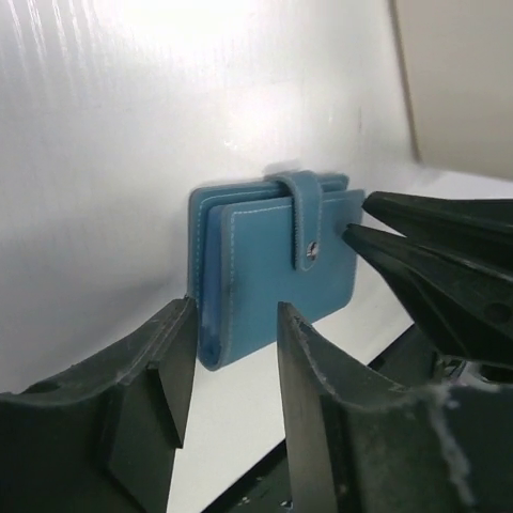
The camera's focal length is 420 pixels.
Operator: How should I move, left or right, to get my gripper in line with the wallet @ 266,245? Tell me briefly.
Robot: Aligning the TCP with the wallet @ 266,245 requires a shift to the right.
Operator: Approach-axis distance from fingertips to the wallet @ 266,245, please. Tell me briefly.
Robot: Looking down the gripper's axis, the fingertips are behind the wallet @ 266,245 by 3.7 cm.
